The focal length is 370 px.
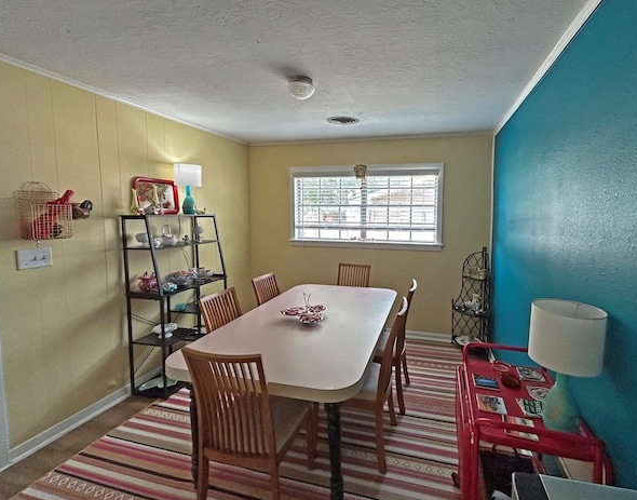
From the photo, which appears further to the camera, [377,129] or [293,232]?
[293,232]

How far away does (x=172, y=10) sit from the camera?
1.54 meters

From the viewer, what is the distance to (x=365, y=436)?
7.93 feet

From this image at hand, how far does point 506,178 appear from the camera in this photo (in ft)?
10.3

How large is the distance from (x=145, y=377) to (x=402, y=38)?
3192mm

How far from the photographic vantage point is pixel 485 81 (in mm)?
2374

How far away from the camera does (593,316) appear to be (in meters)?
1.31

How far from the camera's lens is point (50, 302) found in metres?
2.37

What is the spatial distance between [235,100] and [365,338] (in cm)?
200

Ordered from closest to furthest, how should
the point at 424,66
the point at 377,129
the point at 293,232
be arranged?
the point at 424,66
the point at 377,129
the point at 293,232

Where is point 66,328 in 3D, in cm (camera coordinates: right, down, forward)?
(-170, 53, 249)

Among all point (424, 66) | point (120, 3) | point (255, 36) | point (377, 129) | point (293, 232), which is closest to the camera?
point (120, 3)

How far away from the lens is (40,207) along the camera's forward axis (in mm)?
2193

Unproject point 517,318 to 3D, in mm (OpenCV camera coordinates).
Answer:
(1418, 485, 2603)

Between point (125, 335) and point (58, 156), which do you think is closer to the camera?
point (58, 156)

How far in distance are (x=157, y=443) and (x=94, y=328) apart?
0.97 metres

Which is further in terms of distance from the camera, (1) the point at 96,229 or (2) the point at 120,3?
(1) the point at 96,229

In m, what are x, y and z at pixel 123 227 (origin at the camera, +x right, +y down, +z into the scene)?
(-1.52, -0.18, 2.88)

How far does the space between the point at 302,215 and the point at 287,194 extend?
32cm

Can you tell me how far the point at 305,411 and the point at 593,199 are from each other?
1596 mm

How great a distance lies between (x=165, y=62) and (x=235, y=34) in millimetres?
580

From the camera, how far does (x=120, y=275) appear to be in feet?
9.60

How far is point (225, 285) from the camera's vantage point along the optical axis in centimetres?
377
